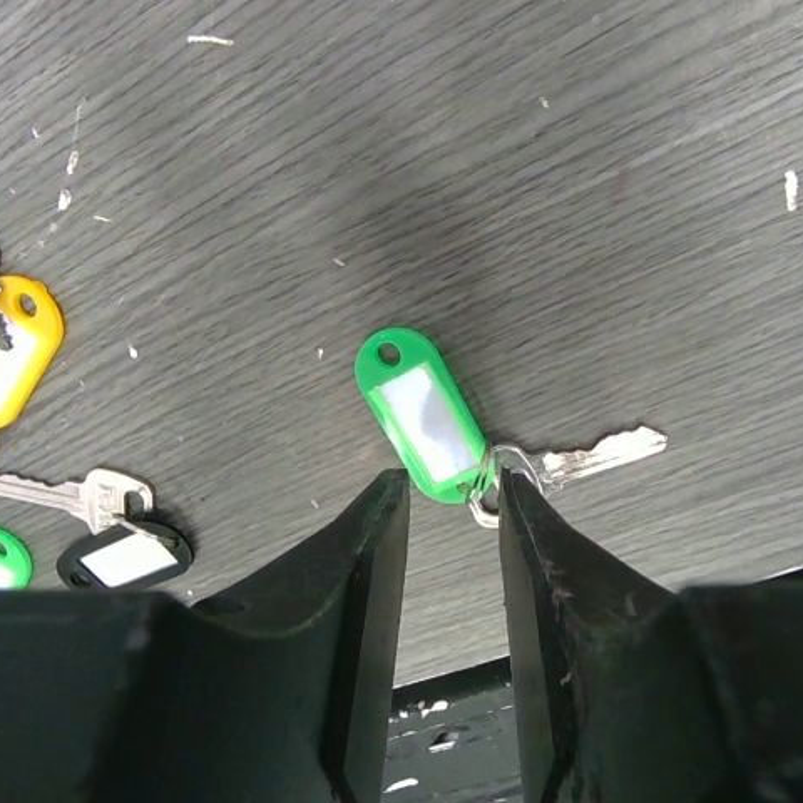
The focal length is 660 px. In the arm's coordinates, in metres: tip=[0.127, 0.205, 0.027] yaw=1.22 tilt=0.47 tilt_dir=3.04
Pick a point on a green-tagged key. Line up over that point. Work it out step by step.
Green-tagged key: at (410, 392)
Going straight down, the gripper lands at: (460, 459)
Gap right in the image ~ -0.012 m
Gap up in the image ~ 0.017 m
Image right, in the arm's axes = (cos(yaw), sin(yaw)) = (cos(1.22), sin(1.22)) = (0.344, 0.939)
Image up, in the arm's axes = (-sin(yaw), cos(yaw)) = (-0.939, 0.344)
Move = gap right * image right + gap up * image up = -0.012 * (0.344, 0.939) + 0.017 * (-0.939, 0.344) = (-0.020, -0.005) m
Goal = tip + move = (0.127, 0.205) + (-0.020, -0.005) = (0.107, 0.200) m
Distance to move = sqrt((-0.020)**2 + (-0.005)**2) = 0.021 m
Lined up already (within 0.02 m)? 0.021 >= 0.02, so no
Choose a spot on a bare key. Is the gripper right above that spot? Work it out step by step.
Bare key: at (94, 501)
Going straight down, the gripper lands at: (460, 459)
Gap right in the image ~ -0.106 m
Gap up in the image ~ -0.023 m
Image right, in the arm's axes = (cos(yaw), sin(yaw)) = (cos(1.22), sin(1.22)) = (0.344, 0.939)
Image up, in the arm's axes = (-sin(yaw), cos(yaw)) = (-0.939, 0.344)
Move = gap right * image right + gap up * image up = -0.106 * (0.344, 0.939) + (-0.023) * (-0.939, 0.344) = (-0.015, -0.107) m
Goal = tip + move = (0.127, 0.205) + (-0.015, -0.107) = (0.112, 0.098) m
Distance to move = sqrt((-0.015)**2 + (-0.107)**2) = 0.108 m
Lined up (within 0.02 m)? 0.108 >= 0.02, so no
